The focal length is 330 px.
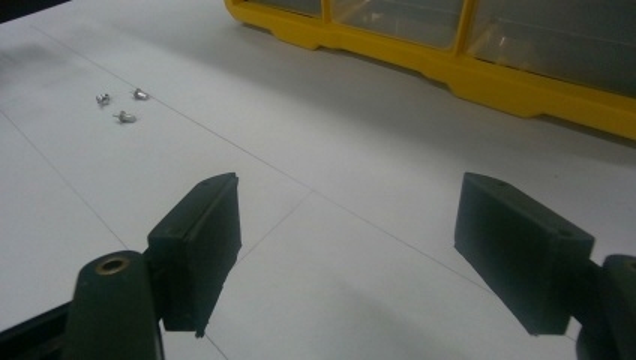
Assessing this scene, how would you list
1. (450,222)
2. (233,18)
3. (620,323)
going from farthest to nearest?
(233,18)
(450,222)
(620,323)

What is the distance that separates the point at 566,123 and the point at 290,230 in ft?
0.64

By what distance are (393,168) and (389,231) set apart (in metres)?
0.05

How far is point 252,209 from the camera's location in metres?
0.20

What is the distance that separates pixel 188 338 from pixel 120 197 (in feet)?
0.38

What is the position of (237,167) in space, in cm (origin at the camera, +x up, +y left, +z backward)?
(0.8, 5.4, -22.2)

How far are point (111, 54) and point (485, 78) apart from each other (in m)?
0.37

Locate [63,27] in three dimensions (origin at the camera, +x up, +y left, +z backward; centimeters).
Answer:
(19.6, 32.7, -41.8)

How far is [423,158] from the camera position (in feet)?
0.68

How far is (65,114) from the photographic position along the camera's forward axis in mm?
282

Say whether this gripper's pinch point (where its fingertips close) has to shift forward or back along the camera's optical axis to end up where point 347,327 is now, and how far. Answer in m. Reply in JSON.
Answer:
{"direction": "forward", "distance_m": 0.032}

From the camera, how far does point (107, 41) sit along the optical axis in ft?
1.24

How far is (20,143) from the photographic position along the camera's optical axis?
25.9 centimetres

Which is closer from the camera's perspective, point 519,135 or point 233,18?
point 519,135

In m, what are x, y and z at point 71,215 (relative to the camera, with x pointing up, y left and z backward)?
(-0.023, 0.155, -0.204)

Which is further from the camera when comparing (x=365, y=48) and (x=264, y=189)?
(x=365, y=48)

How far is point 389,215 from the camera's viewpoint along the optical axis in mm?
183

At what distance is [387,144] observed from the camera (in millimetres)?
220

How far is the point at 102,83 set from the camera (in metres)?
0.31

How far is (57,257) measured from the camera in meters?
0.18

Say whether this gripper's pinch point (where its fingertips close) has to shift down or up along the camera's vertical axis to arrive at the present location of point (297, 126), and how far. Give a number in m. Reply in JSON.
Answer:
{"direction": "up", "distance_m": 0.046}

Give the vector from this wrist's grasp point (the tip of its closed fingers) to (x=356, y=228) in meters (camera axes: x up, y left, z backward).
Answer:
(-0.021, -0.013, -0.067)

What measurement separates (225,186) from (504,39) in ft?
0.69

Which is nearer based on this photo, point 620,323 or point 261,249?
point 620,323

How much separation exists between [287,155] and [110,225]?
0.385 feet

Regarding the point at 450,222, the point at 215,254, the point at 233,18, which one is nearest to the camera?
the point at 215,254

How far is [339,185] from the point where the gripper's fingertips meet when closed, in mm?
89
